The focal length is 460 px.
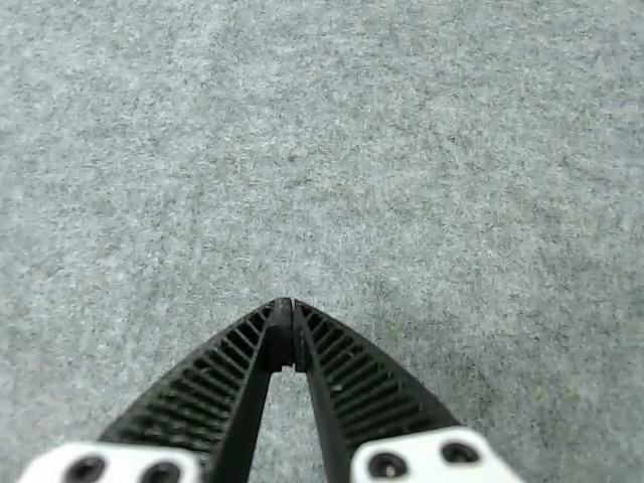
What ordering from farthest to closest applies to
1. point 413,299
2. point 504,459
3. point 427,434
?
point 413,299, point 504,459, point 427,434

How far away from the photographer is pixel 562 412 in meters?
0.153

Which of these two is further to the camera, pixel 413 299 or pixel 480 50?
pixel 480 50

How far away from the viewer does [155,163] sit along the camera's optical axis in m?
0.214

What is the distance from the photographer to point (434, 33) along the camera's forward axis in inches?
9.25

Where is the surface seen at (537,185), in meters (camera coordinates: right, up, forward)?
(0.094, 0.021, 0.191)

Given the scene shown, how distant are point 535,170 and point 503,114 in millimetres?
32

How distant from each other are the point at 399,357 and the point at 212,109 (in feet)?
0.476

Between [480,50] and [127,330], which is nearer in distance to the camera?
[127,330]

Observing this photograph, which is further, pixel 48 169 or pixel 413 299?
pixel 48 169

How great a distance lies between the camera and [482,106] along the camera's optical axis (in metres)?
0.212

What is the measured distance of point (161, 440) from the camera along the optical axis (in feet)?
0.258

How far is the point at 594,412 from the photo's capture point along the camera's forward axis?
152 millimetres

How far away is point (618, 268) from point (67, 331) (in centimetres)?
21.4

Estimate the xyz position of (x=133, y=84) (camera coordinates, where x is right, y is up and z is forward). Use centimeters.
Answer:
(-9.1, 7.8, 23.7)

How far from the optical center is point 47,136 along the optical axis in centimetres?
22.7

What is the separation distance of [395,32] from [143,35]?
13.6 centimetres

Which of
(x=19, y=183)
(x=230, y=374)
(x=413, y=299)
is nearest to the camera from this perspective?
(x=230, y=374)

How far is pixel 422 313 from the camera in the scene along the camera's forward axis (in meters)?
0.172

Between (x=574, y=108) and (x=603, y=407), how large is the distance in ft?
0.421

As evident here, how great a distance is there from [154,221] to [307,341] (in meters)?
0.119

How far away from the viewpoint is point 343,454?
0.075 m

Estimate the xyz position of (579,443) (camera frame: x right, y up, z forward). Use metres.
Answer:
(0.087, -0.067, 0.148)
